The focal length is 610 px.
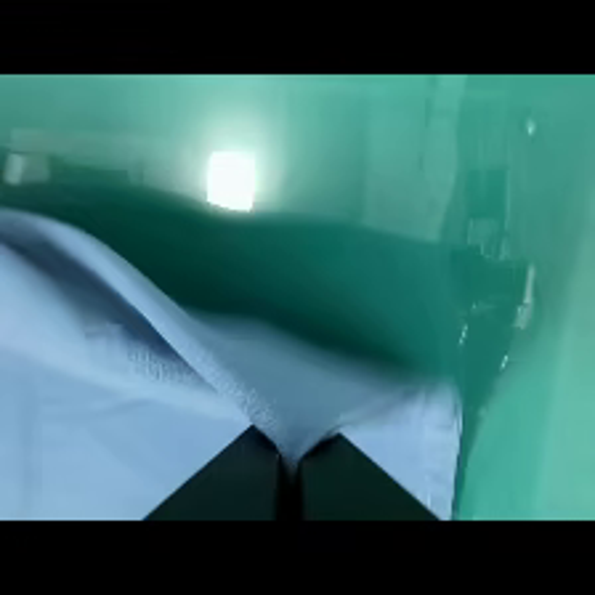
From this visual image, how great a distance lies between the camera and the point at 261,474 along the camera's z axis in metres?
0.122

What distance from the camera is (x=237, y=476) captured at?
120mm

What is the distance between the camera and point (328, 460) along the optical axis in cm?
12.9

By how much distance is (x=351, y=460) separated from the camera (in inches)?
5.07

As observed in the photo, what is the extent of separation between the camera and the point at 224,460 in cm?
12.8

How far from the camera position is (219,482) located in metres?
0.118

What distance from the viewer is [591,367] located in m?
0.337

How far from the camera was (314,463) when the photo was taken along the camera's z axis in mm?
132

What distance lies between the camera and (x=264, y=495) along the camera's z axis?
0.114 m
